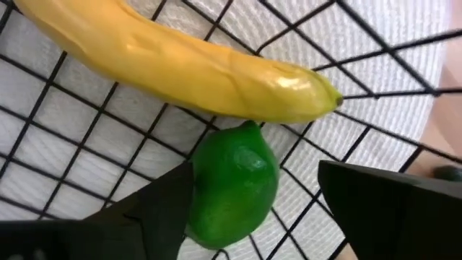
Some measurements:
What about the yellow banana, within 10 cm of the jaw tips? Yes
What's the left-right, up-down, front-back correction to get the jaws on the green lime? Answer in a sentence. Using the gripper's own axes, the move from the fingertips to the green lime is 1.2 cm to the left, 0.4 cm down and 0.5 cm back.
